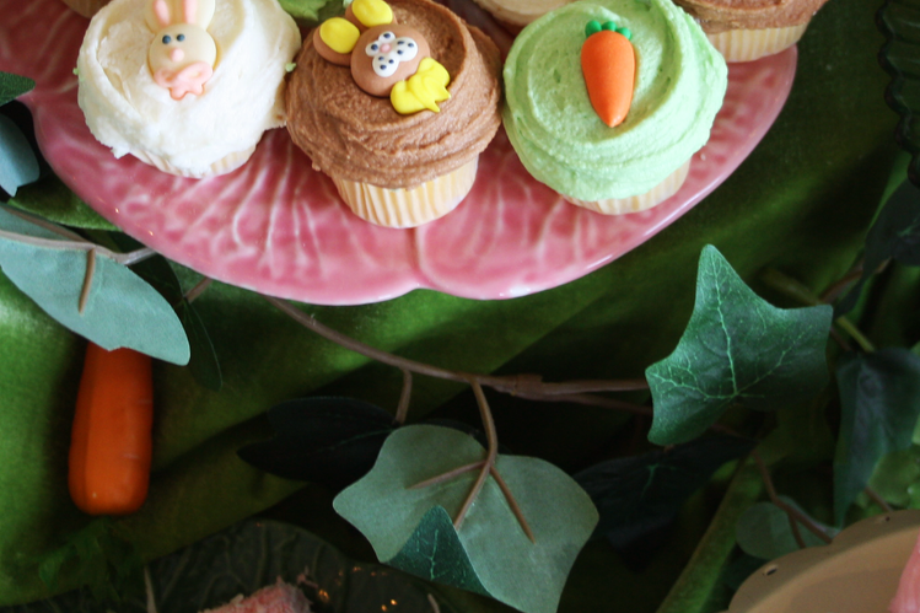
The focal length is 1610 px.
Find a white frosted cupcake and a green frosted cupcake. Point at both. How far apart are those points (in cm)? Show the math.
White frosted cupcake: at (188, 70), depth ~ 34.7 cm
Green frosted cupcake: at (612, 100), depth ~ 34.8 cm
Offset in the image plane ~ 9.1 cm
Depth offset = 34.8 - 34.7 = 0.1 cm
Straight-line distance = sqrt(offset in the image plane**2 + depth offset**2) = sqrt(9.1**2 + 0.1**2) = 9.1 cm
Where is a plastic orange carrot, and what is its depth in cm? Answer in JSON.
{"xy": [111, 433], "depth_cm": 42.0}
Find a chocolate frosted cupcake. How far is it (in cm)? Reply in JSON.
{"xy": [396, 106], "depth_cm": 34.7}
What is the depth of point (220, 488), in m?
0.433
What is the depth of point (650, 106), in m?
0.353
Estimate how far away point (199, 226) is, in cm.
36.6
